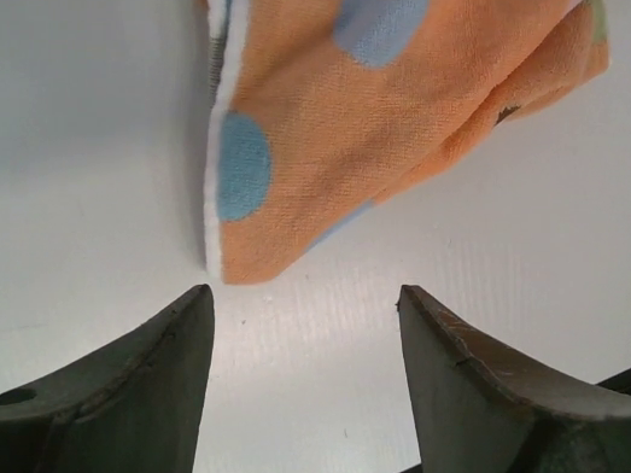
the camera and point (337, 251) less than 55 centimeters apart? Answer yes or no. Yes.
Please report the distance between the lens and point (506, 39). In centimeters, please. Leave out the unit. 23.7
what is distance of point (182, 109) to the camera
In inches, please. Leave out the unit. 8.5
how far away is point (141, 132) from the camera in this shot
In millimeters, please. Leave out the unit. 213
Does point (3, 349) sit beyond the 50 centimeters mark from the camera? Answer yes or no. No.
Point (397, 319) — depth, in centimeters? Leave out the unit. 28.1
